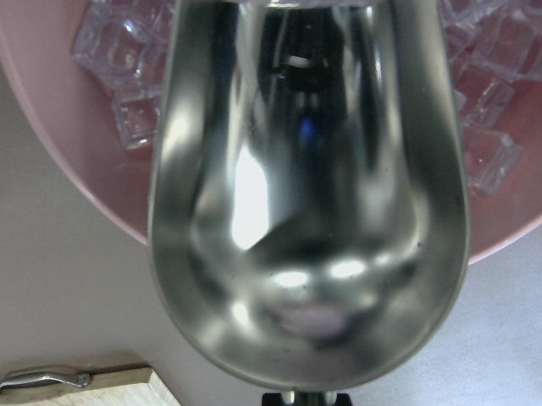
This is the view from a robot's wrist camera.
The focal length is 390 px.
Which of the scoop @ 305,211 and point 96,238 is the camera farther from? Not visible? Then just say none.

Point 96,238

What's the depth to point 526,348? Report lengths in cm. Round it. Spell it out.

Thirty-four centimetres

